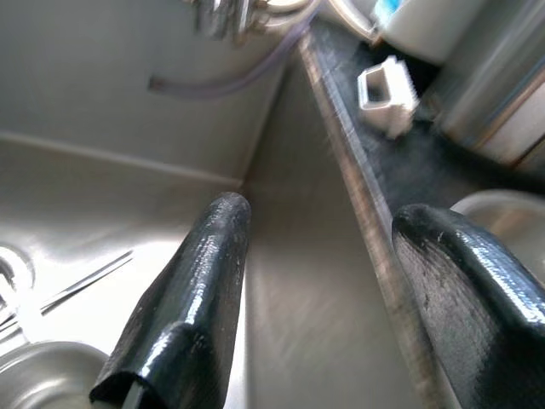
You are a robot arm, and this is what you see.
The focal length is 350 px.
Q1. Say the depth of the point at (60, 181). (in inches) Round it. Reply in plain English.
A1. Relative to the camera, the point at (60, 181) sits at a depth of 16 inches.

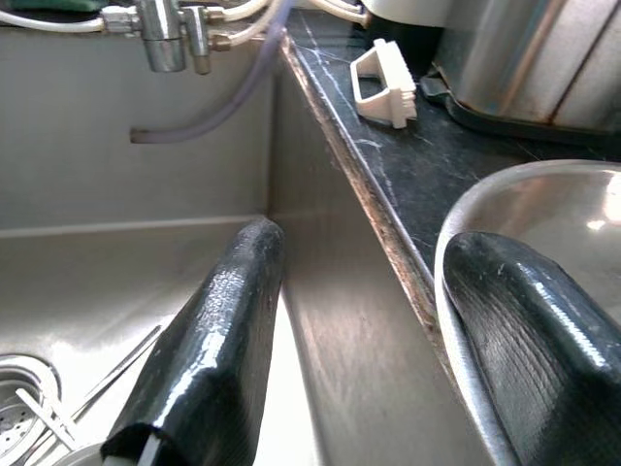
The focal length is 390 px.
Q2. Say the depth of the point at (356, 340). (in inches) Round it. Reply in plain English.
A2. Relative to the camera, the point at (356, 340) sits at a depth of 8 inches.

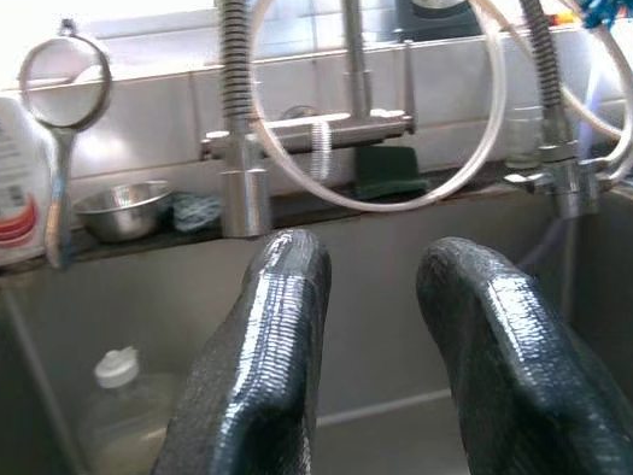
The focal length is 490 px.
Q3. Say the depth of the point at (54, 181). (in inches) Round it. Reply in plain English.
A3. Relative to the camera, the point at (54, 181) sits at a depth of 16 inches.

